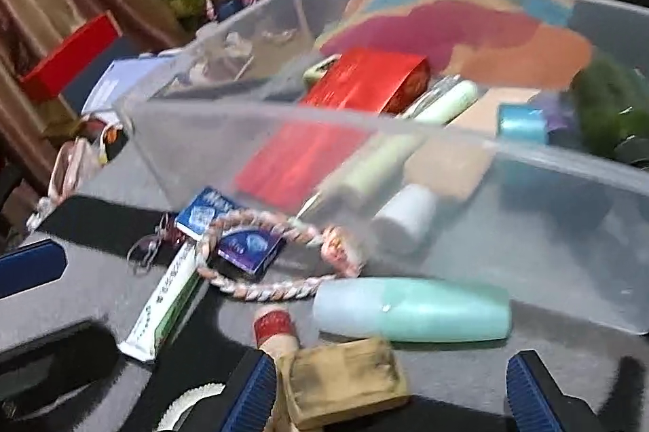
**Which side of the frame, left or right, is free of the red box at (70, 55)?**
right

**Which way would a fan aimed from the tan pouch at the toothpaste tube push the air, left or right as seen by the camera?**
left

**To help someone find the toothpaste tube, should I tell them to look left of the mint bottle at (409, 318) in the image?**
yes

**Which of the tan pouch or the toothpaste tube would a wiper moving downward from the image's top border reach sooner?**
the toothpaste tube

